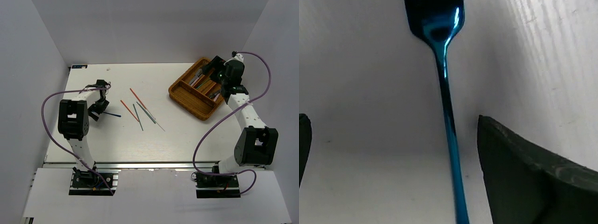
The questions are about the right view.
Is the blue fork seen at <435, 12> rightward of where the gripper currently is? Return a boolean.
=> True
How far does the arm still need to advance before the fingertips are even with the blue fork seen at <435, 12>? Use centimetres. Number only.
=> 2.4
